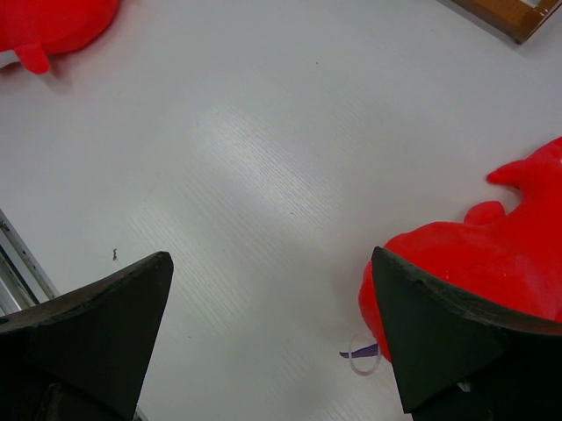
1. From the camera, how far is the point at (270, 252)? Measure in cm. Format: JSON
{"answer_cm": 32.3}
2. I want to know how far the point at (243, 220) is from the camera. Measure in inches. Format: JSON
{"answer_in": 13.1}
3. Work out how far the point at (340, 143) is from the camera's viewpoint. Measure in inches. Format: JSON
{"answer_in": 13.0}
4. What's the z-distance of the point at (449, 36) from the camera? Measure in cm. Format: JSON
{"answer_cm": 33.2}
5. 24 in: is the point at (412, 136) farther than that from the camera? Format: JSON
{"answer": false}
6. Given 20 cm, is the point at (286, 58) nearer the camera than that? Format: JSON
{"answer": false}
